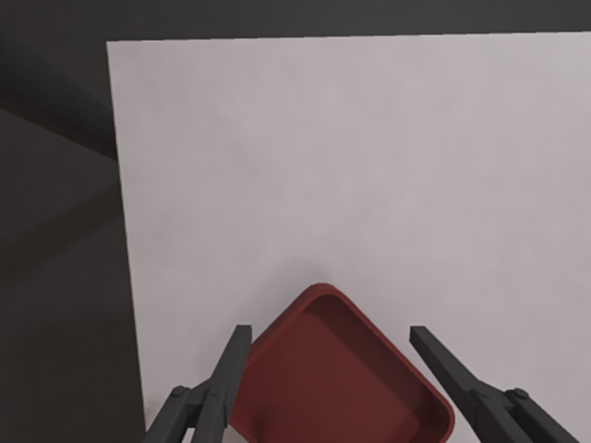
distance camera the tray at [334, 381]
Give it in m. Close to 0.253 meters.
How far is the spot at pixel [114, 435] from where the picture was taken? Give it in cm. Maybe 82.8 centimeters.
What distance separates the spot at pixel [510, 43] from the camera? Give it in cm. 29.3 centimeters or so.
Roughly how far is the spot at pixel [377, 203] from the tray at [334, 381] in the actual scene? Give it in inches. Straight line: 7.3 inches.
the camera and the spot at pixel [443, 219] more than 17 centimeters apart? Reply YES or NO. YES
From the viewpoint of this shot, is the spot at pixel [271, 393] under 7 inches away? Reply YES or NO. NO
